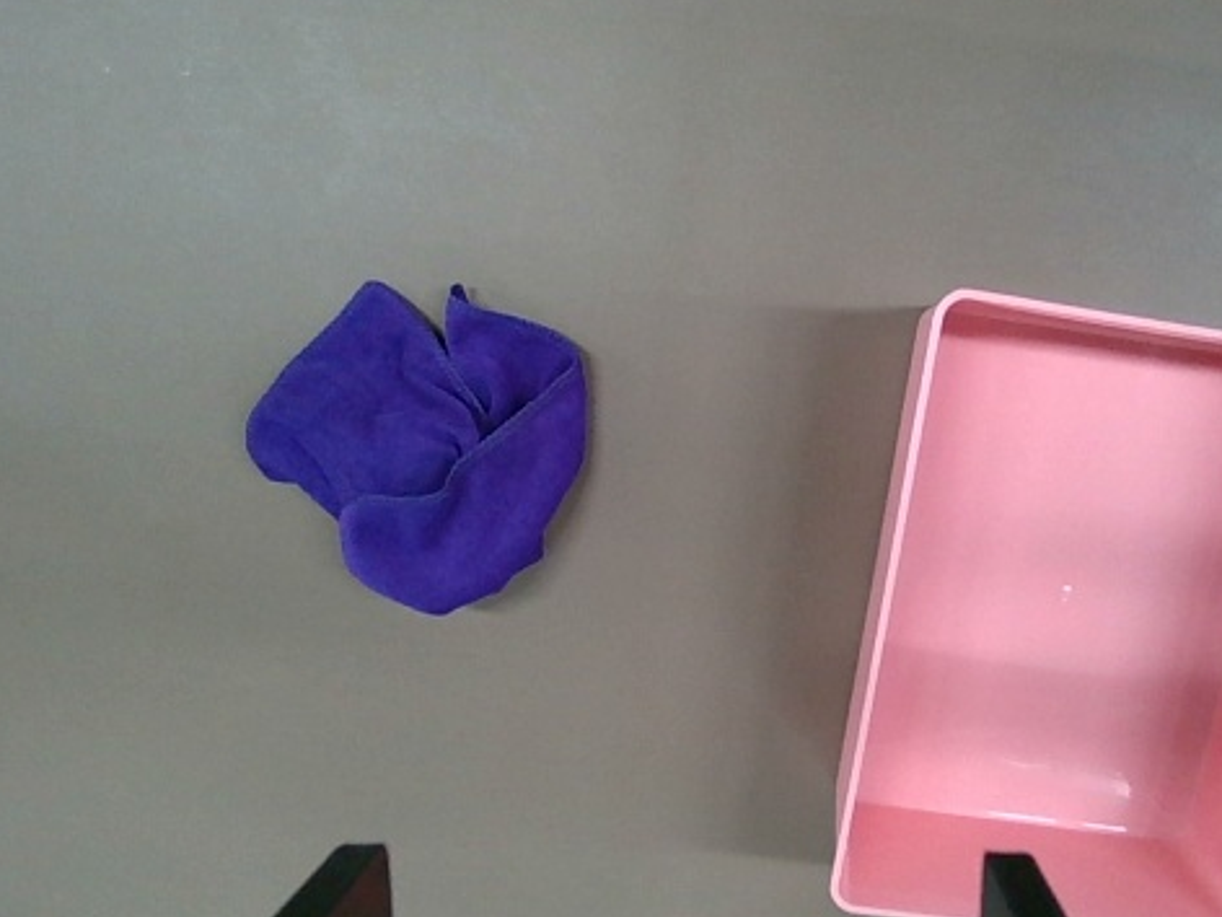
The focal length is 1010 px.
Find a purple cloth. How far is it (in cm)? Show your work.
Pixel: (441, 449)
Endpoints: (279, 377), (557, 503)
Apparent size = √((557 − 279)² + (503 − 377)²) = 305 px
Physical size ≈ 16.6 cm
Distance = focal length × physical size ÷ apparent size = 1010 × 16.6 ÷ 305 = 55.0 cm
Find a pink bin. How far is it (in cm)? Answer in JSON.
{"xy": [1145, 521], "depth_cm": 58.0}
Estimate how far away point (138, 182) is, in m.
0.54
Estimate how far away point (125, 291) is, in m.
0.55
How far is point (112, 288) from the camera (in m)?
0.55
